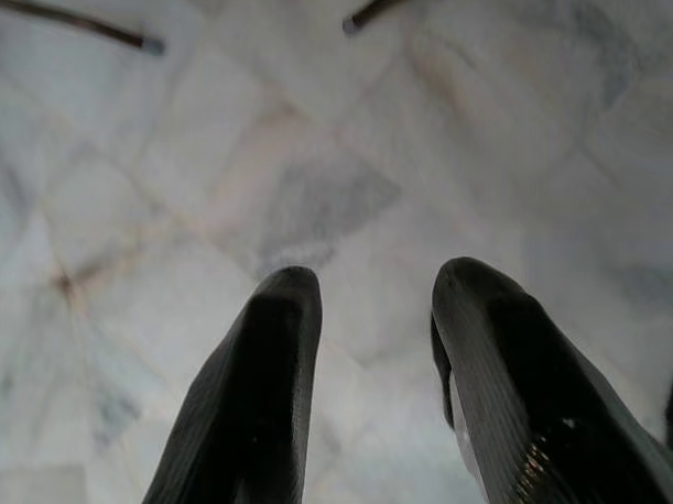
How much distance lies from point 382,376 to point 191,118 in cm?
54.7

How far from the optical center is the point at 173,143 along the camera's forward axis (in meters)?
0.793

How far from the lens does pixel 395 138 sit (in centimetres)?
67.0

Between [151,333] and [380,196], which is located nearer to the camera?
[380,196]

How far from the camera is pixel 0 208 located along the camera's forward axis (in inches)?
33.52

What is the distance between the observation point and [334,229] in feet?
2.269

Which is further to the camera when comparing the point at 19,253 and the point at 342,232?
the point at 19,253

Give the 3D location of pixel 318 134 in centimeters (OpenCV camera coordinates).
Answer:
(-2.7, -18.4, 70.5)

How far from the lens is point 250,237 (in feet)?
2.398

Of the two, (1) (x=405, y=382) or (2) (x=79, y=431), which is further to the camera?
(2) (x=79, y=431)

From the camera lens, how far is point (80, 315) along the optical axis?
81.6cm

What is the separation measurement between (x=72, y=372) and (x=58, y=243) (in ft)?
0.773

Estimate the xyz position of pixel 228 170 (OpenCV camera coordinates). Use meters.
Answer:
(-0.181, -0.138, 0.756)

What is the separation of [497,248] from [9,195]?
2.870ft

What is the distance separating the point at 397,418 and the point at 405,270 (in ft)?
0.739

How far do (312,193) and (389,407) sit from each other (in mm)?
349

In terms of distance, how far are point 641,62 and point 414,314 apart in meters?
0.473

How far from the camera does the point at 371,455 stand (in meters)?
0.685

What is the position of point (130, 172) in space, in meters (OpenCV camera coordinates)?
(-0.367, -0.143, 0.806)

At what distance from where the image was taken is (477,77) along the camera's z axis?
0.649m

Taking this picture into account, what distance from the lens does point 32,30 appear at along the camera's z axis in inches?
33.28
